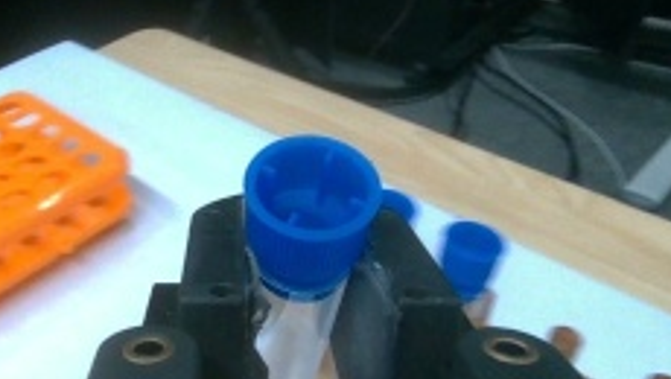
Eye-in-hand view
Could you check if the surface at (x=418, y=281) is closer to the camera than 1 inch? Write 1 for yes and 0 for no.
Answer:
0
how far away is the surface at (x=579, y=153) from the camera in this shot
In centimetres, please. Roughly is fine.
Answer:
155 centimetres from the camera.
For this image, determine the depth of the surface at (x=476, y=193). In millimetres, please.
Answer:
Estimated at 430 millimetres.
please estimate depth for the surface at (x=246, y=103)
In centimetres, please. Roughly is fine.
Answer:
Depth: 52 centimetres.
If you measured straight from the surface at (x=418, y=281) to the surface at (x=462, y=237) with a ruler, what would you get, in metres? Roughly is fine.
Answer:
That's roughly 0.11 metres.
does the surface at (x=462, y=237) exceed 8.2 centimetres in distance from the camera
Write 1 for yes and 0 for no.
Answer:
1
